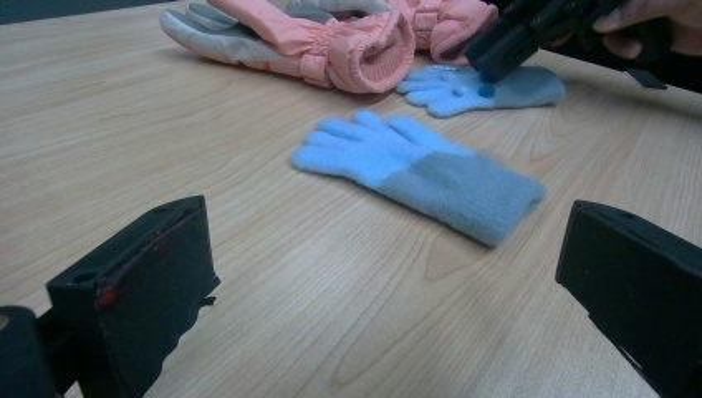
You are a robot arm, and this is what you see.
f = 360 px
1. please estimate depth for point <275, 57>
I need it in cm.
28.1 cm
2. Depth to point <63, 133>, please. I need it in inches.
8.6 in
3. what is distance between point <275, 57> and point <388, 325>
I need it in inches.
9.0 in
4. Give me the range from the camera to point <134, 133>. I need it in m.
0.224 m
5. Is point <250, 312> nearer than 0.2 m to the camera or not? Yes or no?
Yes
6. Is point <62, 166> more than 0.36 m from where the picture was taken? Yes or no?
No
